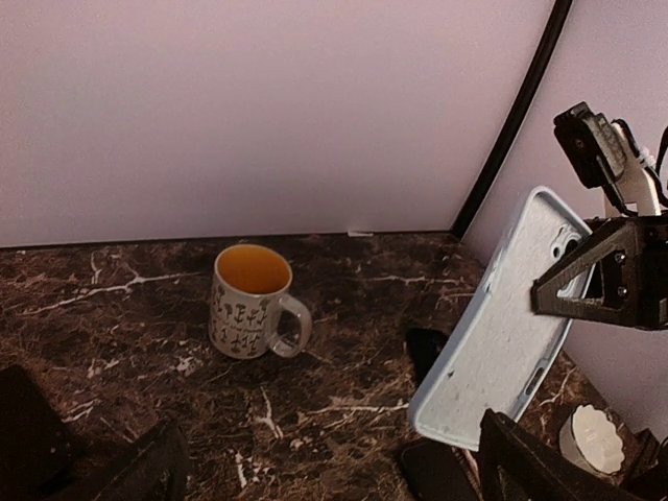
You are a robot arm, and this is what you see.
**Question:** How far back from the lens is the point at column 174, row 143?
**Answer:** 49.4 cm

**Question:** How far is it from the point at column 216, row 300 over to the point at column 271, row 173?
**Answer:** 29.7 cm

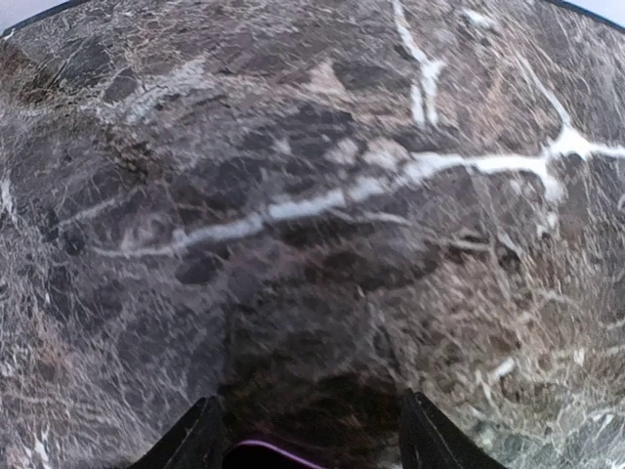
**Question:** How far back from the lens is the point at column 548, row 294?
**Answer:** 9.6 cm

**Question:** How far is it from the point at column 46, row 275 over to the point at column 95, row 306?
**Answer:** 3.0 cm

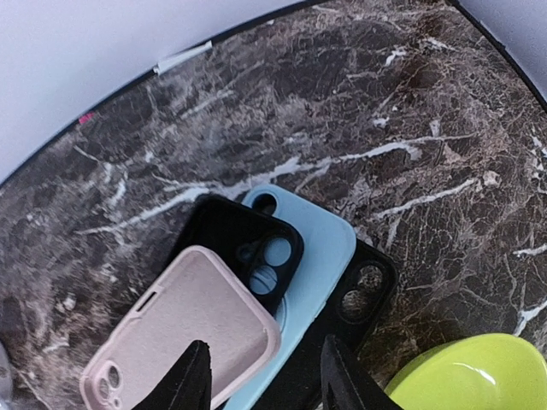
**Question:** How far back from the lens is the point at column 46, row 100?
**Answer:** 23.3 cm

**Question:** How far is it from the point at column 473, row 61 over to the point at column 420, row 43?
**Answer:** 5.2 cm

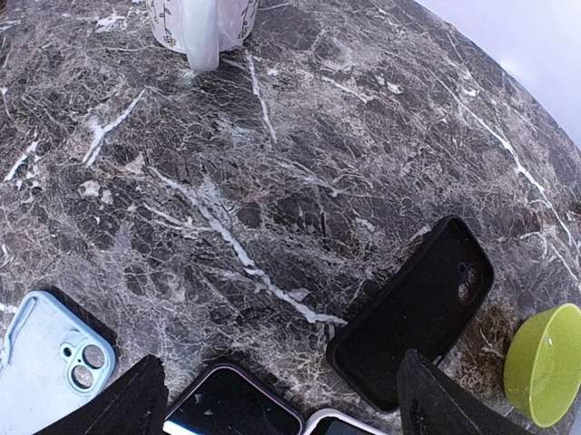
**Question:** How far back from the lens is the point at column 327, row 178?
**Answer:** 21.6 cm

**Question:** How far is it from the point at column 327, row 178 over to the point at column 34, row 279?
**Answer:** 21.7 cm

